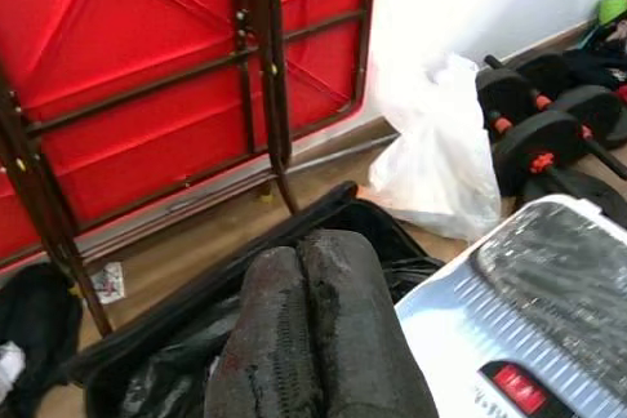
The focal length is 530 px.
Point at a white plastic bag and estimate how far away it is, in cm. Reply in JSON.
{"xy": [432, 179], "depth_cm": 103.3}
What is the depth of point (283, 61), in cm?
80.2
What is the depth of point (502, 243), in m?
0.418
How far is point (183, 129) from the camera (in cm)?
85.7
